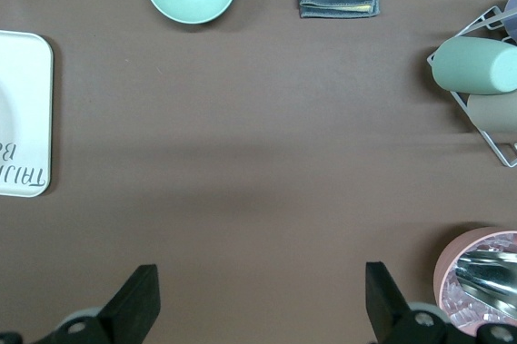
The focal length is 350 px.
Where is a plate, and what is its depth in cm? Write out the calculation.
Position in the image: (23, 54)
Edges: (23, 33), (23, 196)
Size in the image = 196 - 33 = 163 px
Physical size ~ 26.6 cm
Distance = focal length * physical size / size in the image = 350 * 26.6 / 163 = 57.1 cm
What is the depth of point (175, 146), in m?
0.574
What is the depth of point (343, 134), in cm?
57.0
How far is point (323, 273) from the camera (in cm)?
59.3
